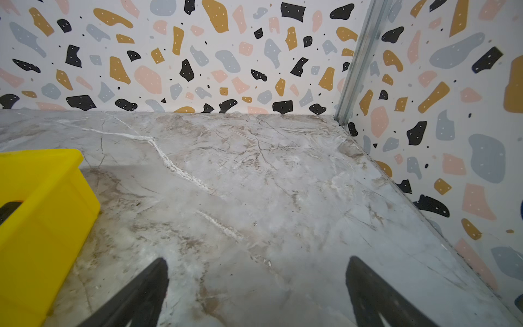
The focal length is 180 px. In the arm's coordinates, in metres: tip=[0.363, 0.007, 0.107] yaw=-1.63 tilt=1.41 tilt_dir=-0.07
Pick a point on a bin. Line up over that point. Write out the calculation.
Bin: at (42, 198)
Where the gripper would land: below the picture
Offset right in the picture ≈ -0.165 m
Offset up in the picture ≈ 0.054 m
Picture right, in the arm's axes = (cos(yaw), sin(yaw)) = (cos(-1.63), sin(-1.63)) = (-0.059, -0.998)
Picture up, in the arm's axes = (-sin(yaw), cos(yaw)) = (0.998, -0.059)
Move = offset right * picture right + offset up * picture up = -0.165 * (-0.059, -0.998) + 0.054 * (0.998, -0.059) = (0.064, 0.161) m
Goal = tip + move = (0.363, 0.007) + (0.064, 0.161) = (0.427, 0.168) m
Length of the move = sqrt(0.064^2 + 0.161^2) = 0.173 m
Lined up to begin with (within 0.02 m)? 0.173 >= 0.02, so no
